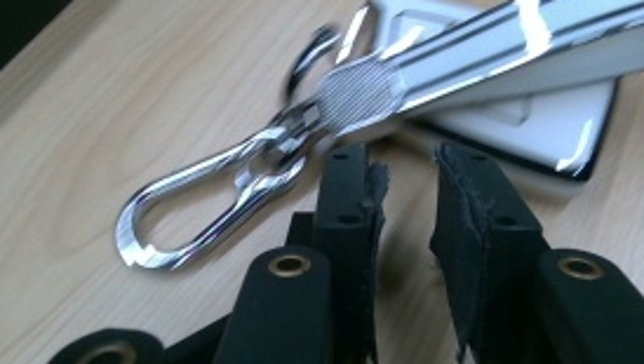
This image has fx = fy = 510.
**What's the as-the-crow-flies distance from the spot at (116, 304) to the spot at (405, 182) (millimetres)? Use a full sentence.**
The distance from the spot at (116, 304) to the spot at (405, 182) is 72mm.

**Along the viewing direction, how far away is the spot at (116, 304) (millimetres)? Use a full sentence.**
The z-distance from the camera to the spot at (116, 304) is 118mm.

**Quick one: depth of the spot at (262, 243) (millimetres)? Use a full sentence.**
The depth at the spot at (262, 243) is 121mm.

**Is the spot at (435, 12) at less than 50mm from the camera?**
no

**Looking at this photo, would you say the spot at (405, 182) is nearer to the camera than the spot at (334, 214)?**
no

